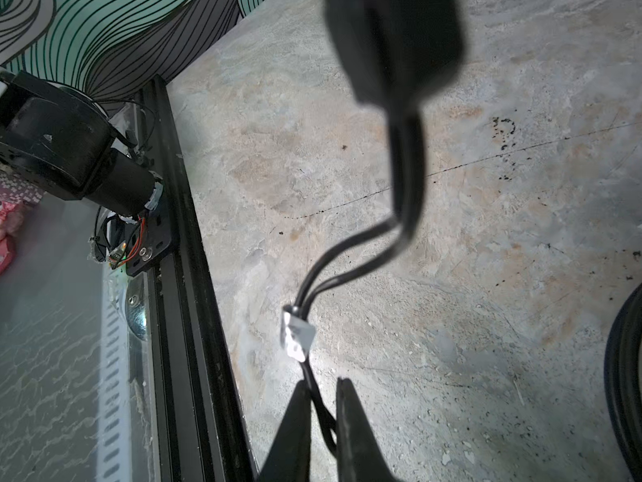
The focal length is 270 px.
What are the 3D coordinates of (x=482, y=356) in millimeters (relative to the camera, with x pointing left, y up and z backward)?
(-98, -66, -168)

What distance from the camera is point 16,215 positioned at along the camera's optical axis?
499 millimetres

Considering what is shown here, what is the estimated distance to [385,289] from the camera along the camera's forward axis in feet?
0.677

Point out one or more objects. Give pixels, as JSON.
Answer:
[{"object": "white tag", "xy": [298, 335]}]

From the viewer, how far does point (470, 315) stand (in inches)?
7.03

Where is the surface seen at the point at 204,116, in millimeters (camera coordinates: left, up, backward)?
(173, 174, -409)

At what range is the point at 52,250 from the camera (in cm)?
43.4

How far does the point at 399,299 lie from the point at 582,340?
0.100 m

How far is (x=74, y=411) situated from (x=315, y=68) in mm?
442

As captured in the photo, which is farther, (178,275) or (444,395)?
(178,275)

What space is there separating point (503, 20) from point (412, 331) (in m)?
0.284

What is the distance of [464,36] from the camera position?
0.267 meters

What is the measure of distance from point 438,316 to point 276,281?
13.5 centimetres

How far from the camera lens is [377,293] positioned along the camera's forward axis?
0.682 feet

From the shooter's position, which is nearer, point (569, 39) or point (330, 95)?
point (569, 39)

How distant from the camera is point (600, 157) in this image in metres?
0.182

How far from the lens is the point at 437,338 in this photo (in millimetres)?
181
